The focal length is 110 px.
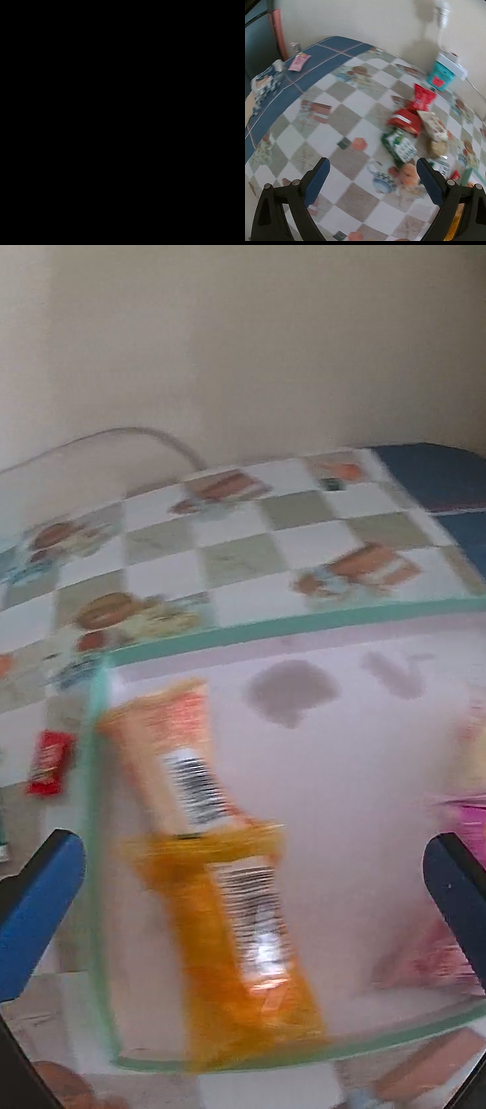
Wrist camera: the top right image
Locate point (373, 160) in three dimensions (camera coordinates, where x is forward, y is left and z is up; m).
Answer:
(0.217, -0.017, -0.079)

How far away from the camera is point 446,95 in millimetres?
338

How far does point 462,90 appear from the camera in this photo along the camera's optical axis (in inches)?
12.75

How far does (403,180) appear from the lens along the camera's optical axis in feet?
0.64

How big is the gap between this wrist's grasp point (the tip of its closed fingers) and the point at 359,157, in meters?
0.10

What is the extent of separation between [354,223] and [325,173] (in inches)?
6.04

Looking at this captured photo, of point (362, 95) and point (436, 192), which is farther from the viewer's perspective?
point (362, 95)

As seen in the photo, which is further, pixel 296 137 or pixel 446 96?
pixel 446 96

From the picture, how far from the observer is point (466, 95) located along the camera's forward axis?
0.32 meters

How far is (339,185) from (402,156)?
135 millimetres

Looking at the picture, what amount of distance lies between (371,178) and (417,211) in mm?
130

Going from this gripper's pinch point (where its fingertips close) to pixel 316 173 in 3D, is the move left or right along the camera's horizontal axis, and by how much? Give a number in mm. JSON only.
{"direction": "left", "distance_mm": 49}

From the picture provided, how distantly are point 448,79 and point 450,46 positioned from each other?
132 mm

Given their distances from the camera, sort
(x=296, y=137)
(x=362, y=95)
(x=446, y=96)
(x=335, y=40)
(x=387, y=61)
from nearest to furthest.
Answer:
(x=296, y=137)
(x=362, y=95)
(x=446, y=96)
(x=387, y=61)
(x=335, y=40)

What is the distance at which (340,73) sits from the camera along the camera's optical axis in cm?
33.1

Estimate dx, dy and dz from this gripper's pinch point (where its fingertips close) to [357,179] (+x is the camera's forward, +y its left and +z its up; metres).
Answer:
(0.068, 0.024, -0.070)

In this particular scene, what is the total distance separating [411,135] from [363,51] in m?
0.38

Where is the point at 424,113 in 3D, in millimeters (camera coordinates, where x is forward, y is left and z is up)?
(245, -141, 18)

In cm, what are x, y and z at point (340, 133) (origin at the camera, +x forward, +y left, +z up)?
(23.9, 5.5, -2.7)

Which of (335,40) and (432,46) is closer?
(432,46)

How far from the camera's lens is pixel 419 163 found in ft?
0.32

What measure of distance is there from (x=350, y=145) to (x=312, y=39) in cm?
84.3

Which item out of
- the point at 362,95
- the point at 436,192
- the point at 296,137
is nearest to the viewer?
the point at 436,192

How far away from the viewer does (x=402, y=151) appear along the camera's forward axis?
0.20 m

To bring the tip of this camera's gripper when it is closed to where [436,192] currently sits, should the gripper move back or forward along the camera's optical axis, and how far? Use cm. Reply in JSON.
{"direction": "back", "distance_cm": 6.9}

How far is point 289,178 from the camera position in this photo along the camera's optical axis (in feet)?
0.59

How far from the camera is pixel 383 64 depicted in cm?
37.3
